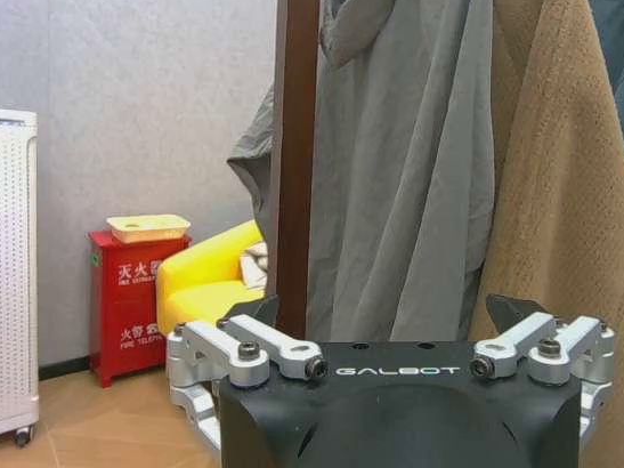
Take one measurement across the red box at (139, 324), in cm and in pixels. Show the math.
Real size ≈ 49.9 cm
Opposite edges: (139, 241), (140, 371)
Size in the image = √((140 − 139)² + (371 − 241)²) = 130 px
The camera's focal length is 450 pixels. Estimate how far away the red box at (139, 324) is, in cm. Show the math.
Depth = focal length × real size ÷ size in the image = 450 × 49.9 ÷ 130 = 172.7 cm
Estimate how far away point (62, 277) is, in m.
1.759
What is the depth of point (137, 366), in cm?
168.7
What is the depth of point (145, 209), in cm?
196.3
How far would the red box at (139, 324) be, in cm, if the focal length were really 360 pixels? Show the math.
Depth = focal length × real size ÷ size in the image = 360 × 49.9 ÷ 130 = 138.2 cm
